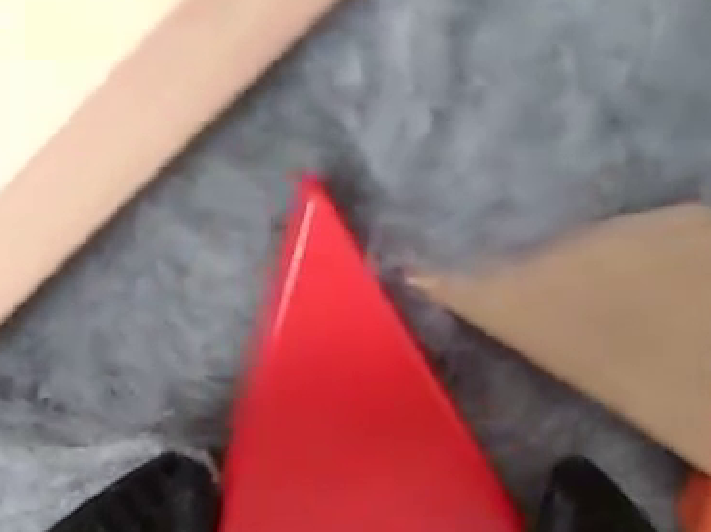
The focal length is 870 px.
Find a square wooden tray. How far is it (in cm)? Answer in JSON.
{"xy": [43, 202], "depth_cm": 9.2}
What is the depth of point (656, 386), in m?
0.10
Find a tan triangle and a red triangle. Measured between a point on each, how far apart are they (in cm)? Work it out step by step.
Tan triangle: at (608, 327), depth ≈ 10.0 cm
Red triangle: at (339, 511), depth ≈ 11.1 cm
Offset across the image ≈ 3.8 cm
Depth offset = 11.1 - 10.0 = 1.1 cm
Total distance = √(offset across the image² + depth offset²) = √(3.8² + 1.1²) = 4.0 cm
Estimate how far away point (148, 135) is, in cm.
8.9
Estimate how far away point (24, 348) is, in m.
0.11
